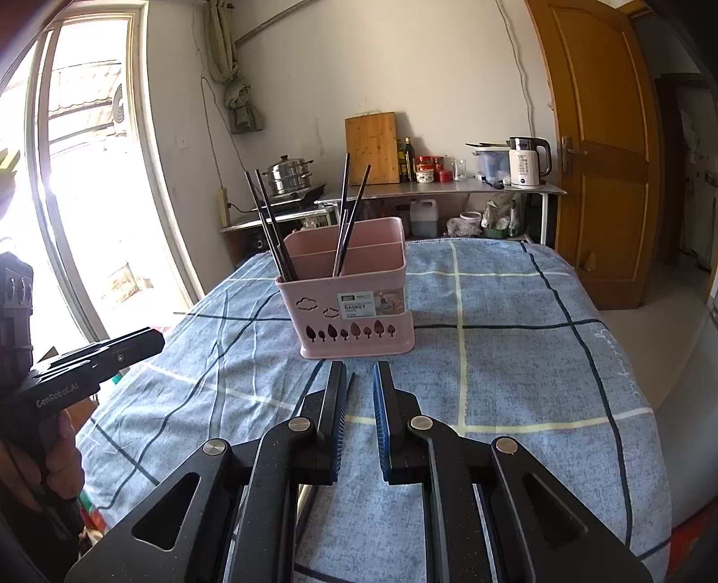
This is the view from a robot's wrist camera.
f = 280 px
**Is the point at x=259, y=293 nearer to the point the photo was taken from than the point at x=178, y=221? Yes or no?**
Yes.

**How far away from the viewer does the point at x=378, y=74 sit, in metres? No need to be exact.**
1.20 meters.

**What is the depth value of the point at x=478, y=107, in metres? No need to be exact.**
1.16 meters.

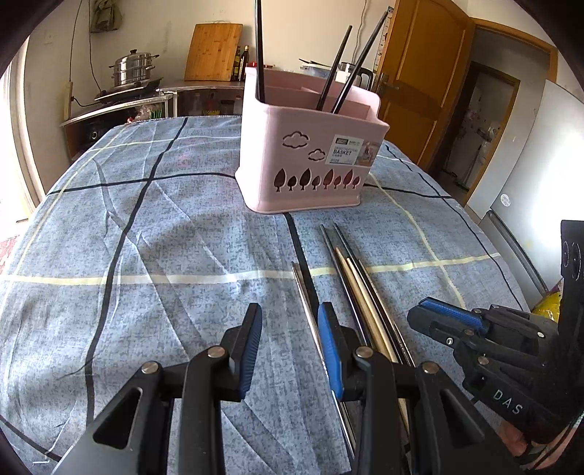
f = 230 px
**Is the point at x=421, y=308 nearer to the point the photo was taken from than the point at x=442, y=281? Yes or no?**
Yes.

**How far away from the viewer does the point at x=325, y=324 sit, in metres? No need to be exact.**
0.10 meters.

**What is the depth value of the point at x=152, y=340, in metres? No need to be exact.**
0.12 meters.

